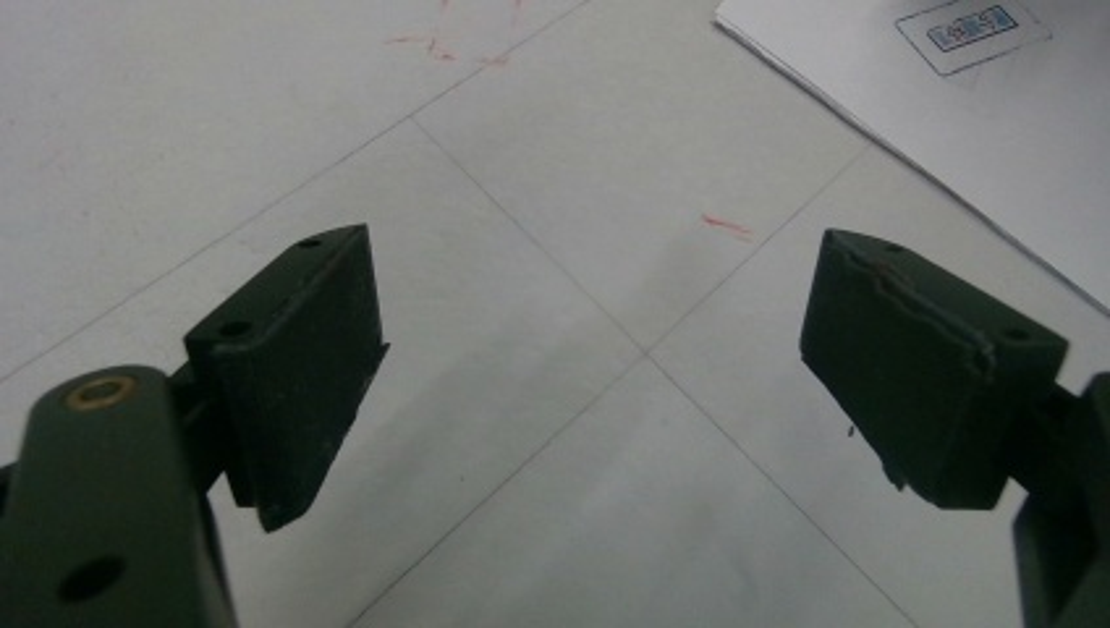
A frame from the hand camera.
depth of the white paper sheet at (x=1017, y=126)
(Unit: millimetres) 160 millimetres.
